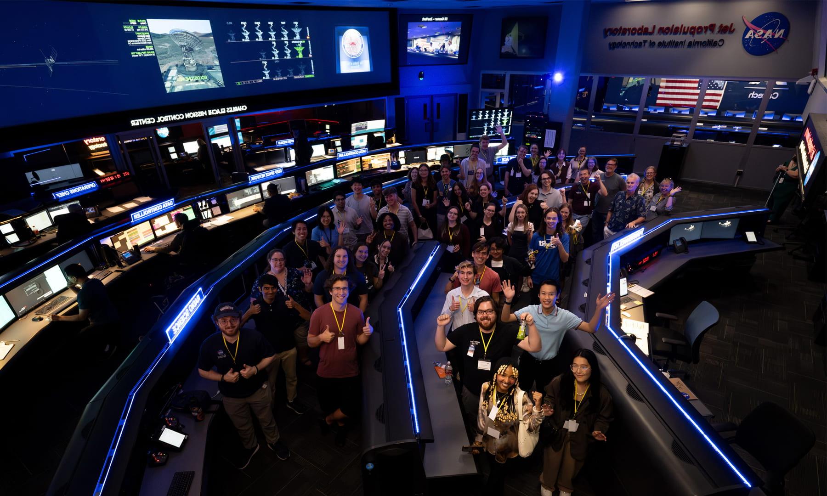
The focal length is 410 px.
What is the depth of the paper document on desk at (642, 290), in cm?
442.2
